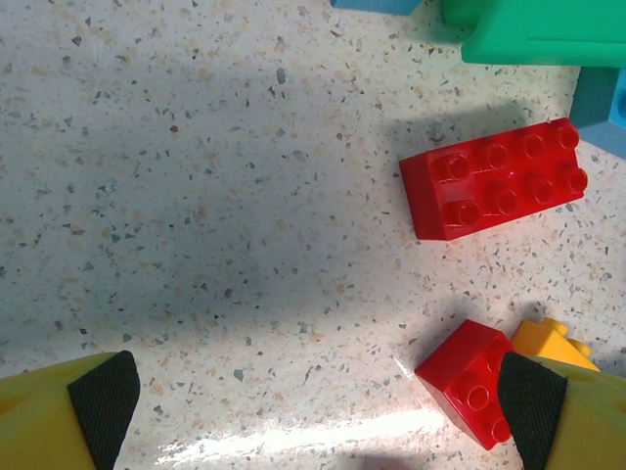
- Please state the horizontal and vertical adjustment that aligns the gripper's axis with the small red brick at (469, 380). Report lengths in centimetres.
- You'd move 5.3cm to the right and 3.3cm down.
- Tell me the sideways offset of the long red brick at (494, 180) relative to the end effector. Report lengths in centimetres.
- About 6.2cm to the right.
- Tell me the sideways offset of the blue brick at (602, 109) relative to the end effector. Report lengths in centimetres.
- About 11.4cm to the right.
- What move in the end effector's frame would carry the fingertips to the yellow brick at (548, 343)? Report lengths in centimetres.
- Move the gripper 9.0cm to the right, 3.2cm down and 4.6cm forward.
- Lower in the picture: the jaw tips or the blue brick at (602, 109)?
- In the picture, the jaw tips appear lower than the blue brick at (602, 109).
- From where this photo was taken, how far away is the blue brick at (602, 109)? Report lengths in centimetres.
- 15.2cm from the camera.
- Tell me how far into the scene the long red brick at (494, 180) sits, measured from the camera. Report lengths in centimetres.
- 13.4cm or so.
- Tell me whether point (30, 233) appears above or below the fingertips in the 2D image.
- In the 2D image, point (30, 233) is above the fingertips.
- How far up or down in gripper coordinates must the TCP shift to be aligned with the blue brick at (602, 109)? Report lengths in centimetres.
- In the end effector's frame, the vertical correction needed to align with the blue brick at (602, 109) is 4.9cm up.
